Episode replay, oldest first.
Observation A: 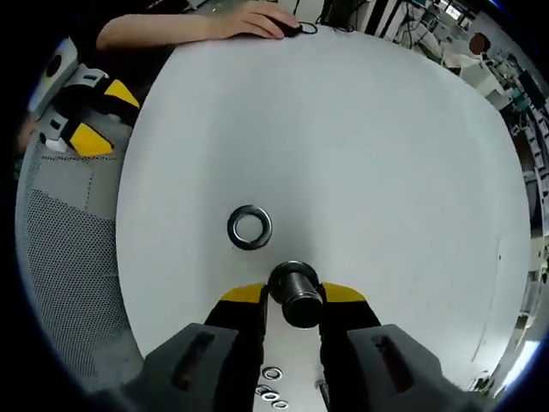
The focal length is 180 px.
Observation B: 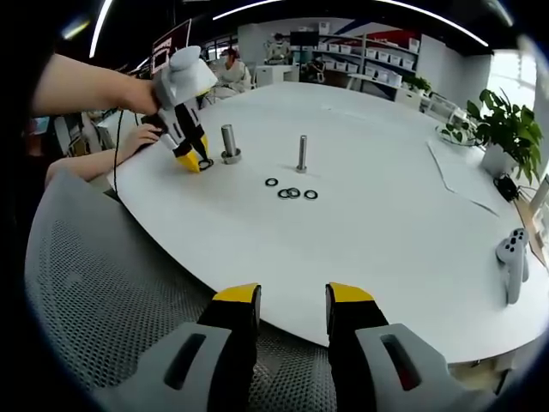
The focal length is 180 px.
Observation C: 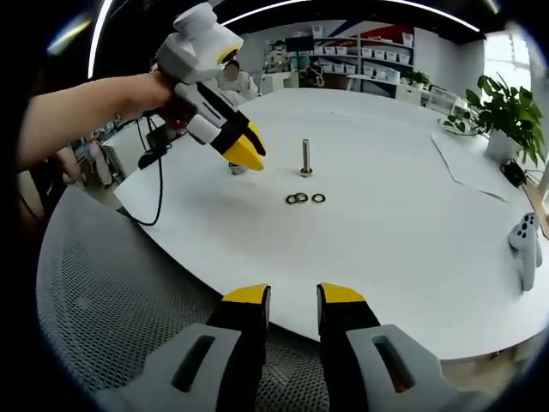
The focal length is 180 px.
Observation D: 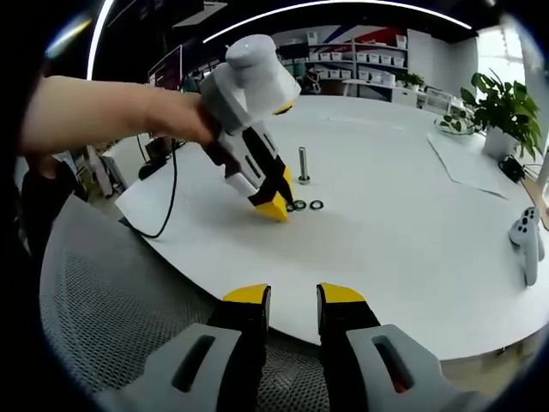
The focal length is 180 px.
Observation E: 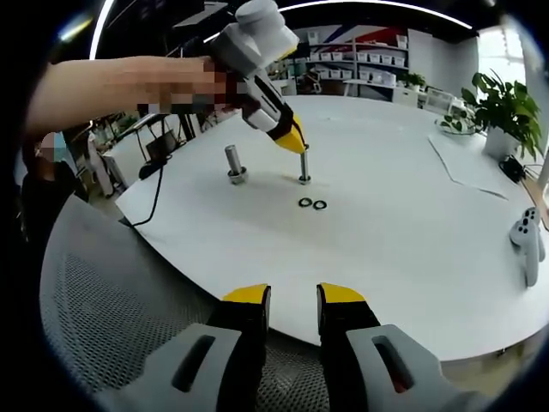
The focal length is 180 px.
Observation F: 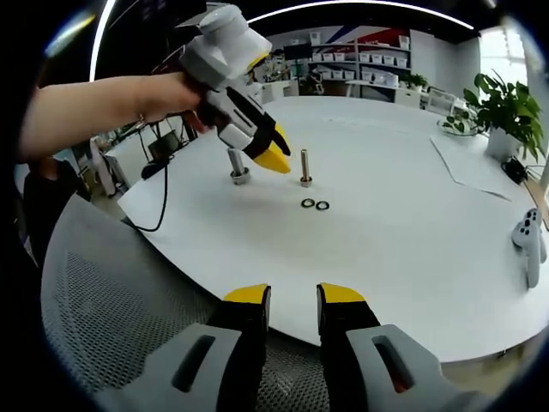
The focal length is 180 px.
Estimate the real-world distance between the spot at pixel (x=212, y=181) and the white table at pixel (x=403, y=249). 348 millimeters.
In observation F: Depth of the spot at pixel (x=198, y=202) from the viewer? 302 millimeters.
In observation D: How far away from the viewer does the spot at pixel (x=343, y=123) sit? 507 millimeters.
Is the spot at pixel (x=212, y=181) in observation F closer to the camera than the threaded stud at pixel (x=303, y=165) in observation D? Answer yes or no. No.
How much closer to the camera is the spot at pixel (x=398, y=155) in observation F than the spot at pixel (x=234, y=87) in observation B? 1534 millimeters.
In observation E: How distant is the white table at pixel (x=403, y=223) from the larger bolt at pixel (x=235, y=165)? 281 millimeters.
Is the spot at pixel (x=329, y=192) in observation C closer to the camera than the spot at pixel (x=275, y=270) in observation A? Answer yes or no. No.
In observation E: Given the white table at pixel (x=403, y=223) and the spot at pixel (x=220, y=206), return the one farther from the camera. The spot at pixel (x=220, y=206).
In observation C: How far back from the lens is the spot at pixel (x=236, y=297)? 88 millimeters.
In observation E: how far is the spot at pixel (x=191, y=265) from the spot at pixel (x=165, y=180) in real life 309 millimeters.
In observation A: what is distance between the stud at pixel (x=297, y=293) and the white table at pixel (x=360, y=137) 154 millimeters.
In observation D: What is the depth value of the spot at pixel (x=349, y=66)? 3392 millimeters.
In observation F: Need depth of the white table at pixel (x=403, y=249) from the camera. 175 millimeters.
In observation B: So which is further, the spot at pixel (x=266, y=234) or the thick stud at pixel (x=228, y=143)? The thick stud at pixel (x=228, y=143).
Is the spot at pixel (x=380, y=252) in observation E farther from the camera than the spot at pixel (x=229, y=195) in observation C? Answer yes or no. No.
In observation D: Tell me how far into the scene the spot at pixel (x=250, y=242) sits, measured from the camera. 217 millimeters.
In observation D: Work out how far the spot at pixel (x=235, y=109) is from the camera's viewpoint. 126 millimeters.
